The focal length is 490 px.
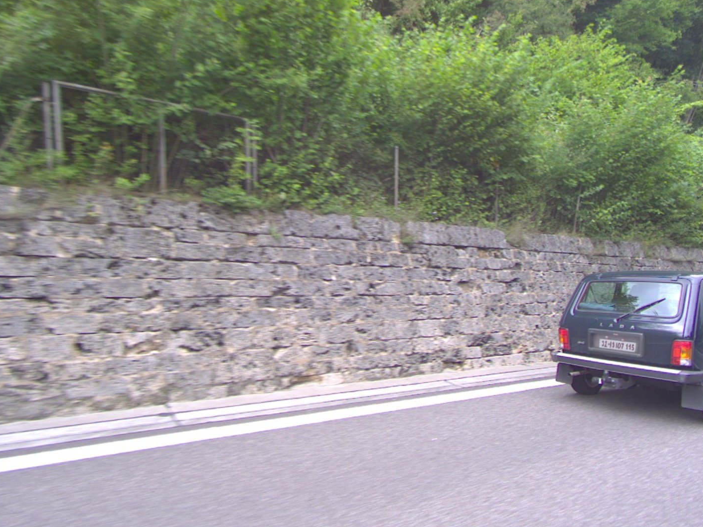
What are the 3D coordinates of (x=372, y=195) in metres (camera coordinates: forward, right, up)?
(8.13, 0.33, 1.07)

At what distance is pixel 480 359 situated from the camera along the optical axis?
8207 millimetres

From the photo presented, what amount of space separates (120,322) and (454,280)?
5330 millimetres

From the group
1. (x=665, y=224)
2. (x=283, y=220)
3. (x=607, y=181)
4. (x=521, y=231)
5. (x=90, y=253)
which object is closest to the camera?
(x=90, y=253)

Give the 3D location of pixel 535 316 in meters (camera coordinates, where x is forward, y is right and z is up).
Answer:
(5.52, 1.99, -0.56)

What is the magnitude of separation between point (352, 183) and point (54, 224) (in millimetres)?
4481

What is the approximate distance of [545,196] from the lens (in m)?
10.9

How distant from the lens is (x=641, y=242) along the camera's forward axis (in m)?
11.4

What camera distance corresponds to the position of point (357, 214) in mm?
7474

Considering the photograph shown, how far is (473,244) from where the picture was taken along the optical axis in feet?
28.8

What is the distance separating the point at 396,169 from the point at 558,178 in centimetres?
428

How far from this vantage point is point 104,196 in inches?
211

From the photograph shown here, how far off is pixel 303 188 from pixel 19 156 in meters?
3.77

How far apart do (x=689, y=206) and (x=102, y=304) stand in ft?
47.2

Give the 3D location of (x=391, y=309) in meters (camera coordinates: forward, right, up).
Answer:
(7.30, 0.57, -0.66)

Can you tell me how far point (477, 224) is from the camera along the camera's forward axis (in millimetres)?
9065

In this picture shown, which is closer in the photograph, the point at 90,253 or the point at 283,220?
the point at 90,253

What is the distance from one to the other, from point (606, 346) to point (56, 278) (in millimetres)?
5500

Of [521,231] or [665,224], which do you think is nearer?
[521,231]

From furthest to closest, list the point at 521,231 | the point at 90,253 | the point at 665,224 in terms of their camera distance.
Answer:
the point at 665,224, the point at 521,231, the point at 90,253

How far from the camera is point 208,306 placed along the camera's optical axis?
18.8 ft

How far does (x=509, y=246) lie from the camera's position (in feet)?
30.9

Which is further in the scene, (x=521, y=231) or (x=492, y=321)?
(x=521, y=231)
